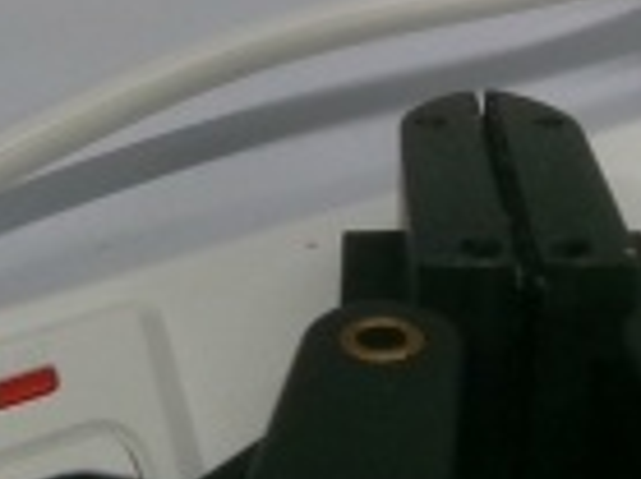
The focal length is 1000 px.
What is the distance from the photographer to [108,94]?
13.6 centimetres

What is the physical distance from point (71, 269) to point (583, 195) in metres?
0.081

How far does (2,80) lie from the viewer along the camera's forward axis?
0.519 feet

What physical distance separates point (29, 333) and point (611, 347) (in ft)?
0.205

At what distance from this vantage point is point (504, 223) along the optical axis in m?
0.083

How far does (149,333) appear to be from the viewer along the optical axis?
10.9 cm

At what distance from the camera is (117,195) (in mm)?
148

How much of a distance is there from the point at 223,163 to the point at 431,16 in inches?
1.49

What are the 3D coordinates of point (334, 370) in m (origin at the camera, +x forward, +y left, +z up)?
(0.068, -0.001, -0.009)

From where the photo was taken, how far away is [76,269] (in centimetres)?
14.2

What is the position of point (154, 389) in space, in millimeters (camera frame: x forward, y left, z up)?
(106, 17, -15)

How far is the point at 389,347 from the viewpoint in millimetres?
72

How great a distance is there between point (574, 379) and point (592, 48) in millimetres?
96

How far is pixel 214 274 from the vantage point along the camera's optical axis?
11.4 centimetres

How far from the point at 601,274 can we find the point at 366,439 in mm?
25

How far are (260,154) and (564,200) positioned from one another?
0.074 m

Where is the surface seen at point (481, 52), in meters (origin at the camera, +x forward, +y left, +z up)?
(0.160, -0.026, 0.030)

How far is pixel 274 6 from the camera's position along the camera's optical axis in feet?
0.542
